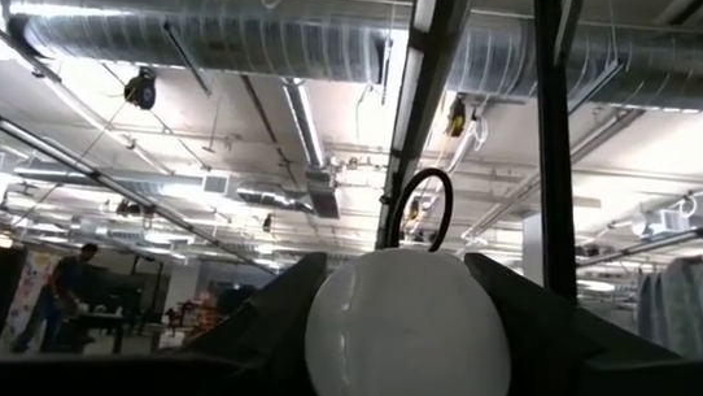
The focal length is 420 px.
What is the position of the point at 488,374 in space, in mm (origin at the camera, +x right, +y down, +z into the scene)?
(24, 31, 72)

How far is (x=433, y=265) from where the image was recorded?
0.084 metres

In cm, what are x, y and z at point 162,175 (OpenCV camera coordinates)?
(-204.2, -23.9, 460.7)

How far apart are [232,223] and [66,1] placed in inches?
134.30

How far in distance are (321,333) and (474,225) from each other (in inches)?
177.04

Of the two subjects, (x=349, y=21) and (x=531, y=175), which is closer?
(x=349, y=21)

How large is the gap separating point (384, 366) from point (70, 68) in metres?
3.733

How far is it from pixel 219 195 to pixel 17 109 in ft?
6.184

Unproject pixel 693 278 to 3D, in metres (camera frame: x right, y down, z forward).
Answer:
(1.697, 0.399, 2.008)

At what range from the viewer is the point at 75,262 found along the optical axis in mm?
4972

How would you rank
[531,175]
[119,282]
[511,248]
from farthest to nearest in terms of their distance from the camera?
[119,282]
[511,248]
[531,175]

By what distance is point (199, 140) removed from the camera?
405.5 cm

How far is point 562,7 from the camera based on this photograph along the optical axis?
62.6 centimetres

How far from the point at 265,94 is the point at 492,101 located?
169.0cm

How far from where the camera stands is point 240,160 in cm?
437.1

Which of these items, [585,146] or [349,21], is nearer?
[349,21]

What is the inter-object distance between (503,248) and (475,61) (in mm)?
2983

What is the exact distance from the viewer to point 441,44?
4.930 ft

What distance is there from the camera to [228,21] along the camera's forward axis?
2.091m

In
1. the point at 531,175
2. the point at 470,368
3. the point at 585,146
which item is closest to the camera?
the point at 470,368

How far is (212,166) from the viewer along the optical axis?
456.5cm

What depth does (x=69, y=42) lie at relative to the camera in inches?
88.63

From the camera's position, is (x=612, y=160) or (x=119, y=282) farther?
(x=119, y=282)
